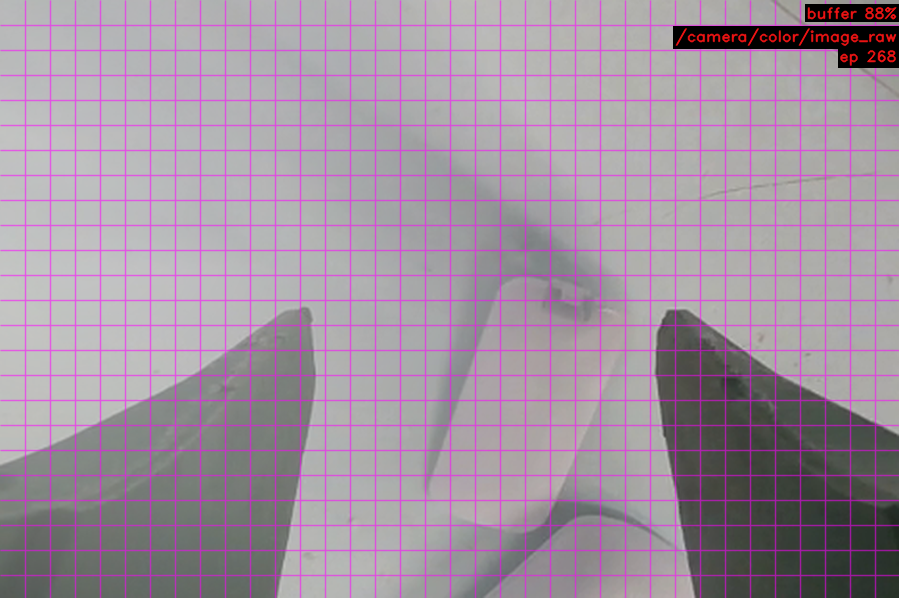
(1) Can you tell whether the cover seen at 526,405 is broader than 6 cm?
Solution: no
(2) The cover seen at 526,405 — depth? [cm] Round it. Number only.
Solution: 17
